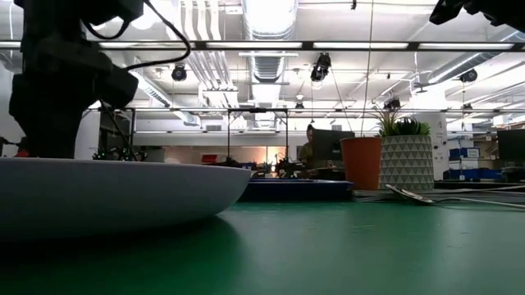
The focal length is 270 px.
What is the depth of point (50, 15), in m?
0.282
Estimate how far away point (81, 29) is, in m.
0.308
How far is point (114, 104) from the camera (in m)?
0.354
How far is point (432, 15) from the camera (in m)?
0.463
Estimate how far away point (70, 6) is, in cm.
27.6
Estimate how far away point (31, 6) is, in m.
0.282
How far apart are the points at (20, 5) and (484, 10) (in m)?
0.604
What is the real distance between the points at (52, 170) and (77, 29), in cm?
16.1
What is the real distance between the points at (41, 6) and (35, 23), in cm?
2.1
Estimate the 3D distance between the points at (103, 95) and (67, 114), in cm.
7.5
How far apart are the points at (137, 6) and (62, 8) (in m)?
0.081
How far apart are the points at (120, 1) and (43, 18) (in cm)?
8.8
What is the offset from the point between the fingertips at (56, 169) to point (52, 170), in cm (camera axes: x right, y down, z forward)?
-1.4, 0.3, 1.2
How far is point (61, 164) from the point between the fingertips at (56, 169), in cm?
2.3
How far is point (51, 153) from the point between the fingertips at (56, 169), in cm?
2.9
